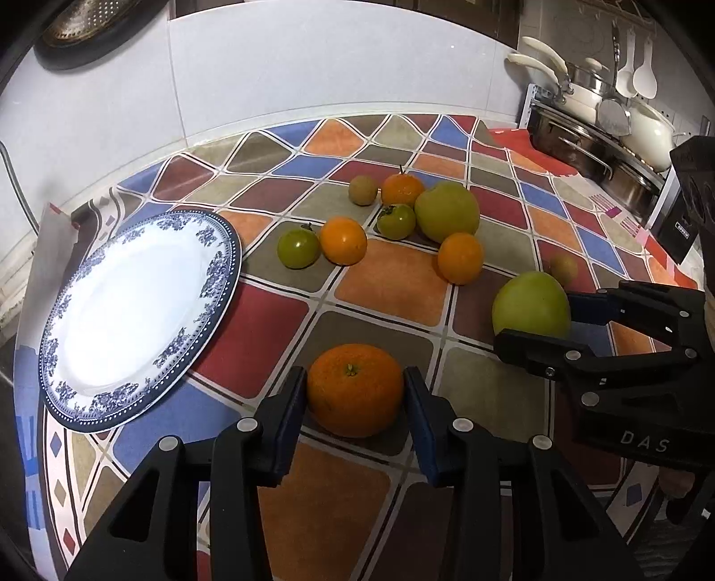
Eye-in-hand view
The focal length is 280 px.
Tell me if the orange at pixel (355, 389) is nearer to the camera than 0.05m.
nope
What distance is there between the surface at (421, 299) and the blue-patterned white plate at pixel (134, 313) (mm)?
approx. 207mm
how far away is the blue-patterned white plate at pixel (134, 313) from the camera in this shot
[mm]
approx. 157mm
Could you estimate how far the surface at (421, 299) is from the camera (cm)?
approx. 17.2cm
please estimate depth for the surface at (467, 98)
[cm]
approx. 41.4cm
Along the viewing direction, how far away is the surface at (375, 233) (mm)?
approx. 216mm
